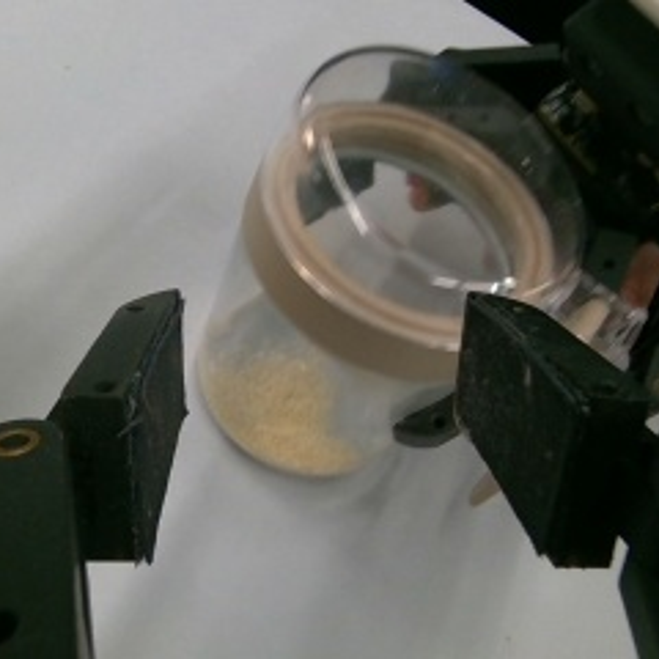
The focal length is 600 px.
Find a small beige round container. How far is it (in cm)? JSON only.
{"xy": [330, 352], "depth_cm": 15.1}
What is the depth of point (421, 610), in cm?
20.1
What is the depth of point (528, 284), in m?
0.153
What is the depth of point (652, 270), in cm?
18.3
